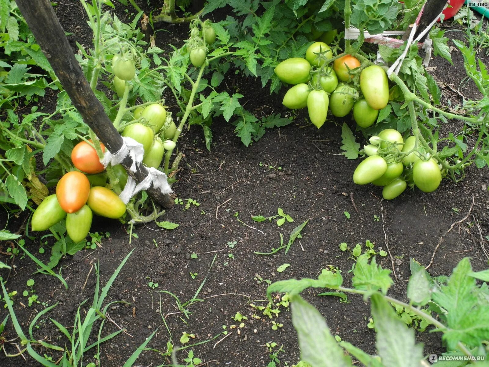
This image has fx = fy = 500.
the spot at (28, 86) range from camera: 77.7 centimeters
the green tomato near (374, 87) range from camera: 81.6 centimeters
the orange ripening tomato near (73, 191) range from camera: 70.5 centimeters
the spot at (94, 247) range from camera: 77.7 centimeters
